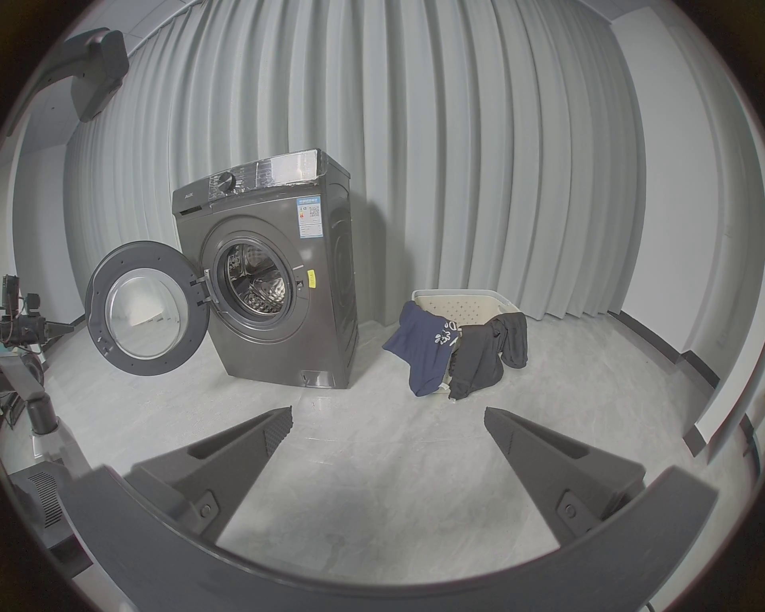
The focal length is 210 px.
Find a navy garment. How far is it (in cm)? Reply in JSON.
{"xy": [423, 341], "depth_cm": 62.4}
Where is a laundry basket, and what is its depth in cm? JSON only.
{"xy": [466, 306], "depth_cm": 87.2}
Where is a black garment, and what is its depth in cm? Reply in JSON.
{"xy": [476, 368], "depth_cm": 64.5}
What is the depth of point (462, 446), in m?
0.570
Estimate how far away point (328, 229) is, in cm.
55.1
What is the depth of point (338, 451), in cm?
57.3
